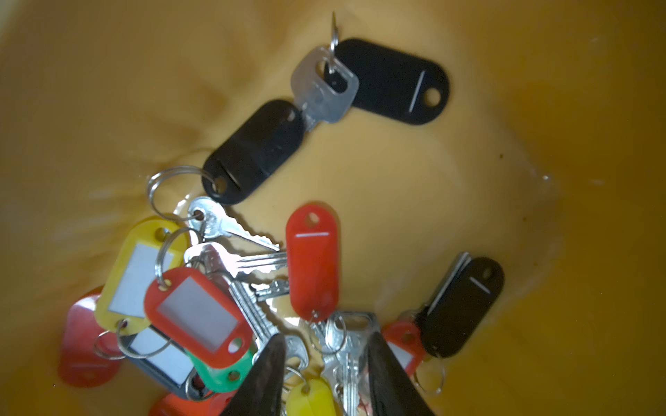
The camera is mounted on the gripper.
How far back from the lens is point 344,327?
Its depth is about 108mm.
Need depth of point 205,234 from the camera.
I'd estimate 103mm.
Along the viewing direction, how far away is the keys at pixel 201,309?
Approximately 94mm.
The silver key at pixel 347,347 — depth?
108mm, roughly.
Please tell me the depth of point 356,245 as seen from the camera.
105mm or so.
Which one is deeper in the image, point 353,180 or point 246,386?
Looks like point 353,180.
